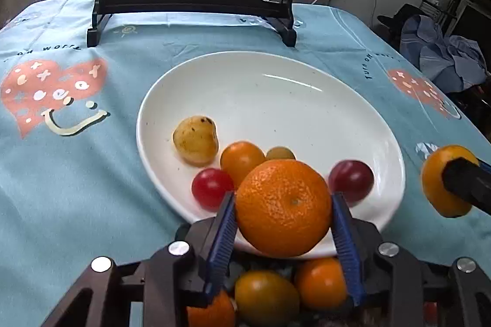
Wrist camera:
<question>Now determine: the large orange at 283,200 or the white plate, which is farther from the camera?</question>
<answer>the white plate</answer>
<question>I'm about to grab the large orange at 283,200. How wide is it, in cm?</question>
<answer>4.1 cm</answer>
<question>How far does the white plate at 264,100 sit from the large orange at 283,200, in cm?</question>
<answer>21.7 cm</answer>
